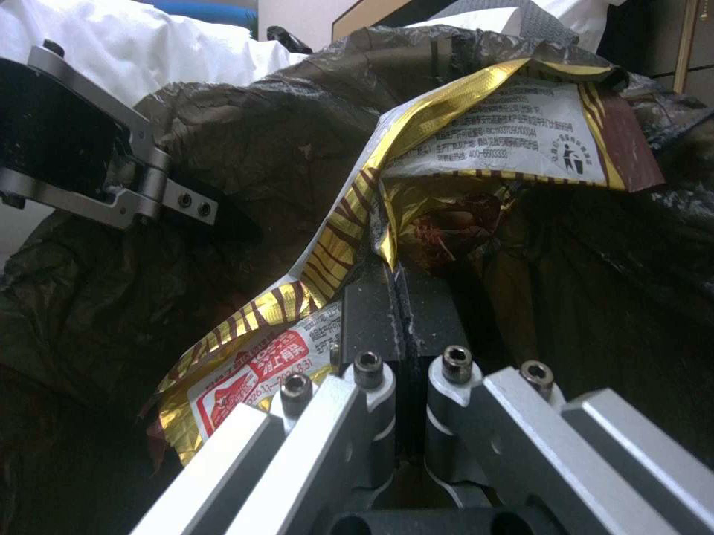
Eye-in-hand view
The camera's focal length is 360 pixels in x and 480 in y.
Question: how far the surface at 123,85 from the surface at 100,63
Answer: 2.7 cm

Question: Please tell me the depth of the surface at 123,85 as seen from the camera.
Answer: 38.6 cm

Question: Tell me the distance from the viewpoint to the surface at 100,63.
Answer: 38.0 cm

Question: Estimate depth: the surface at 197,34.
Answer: 42.7 cm

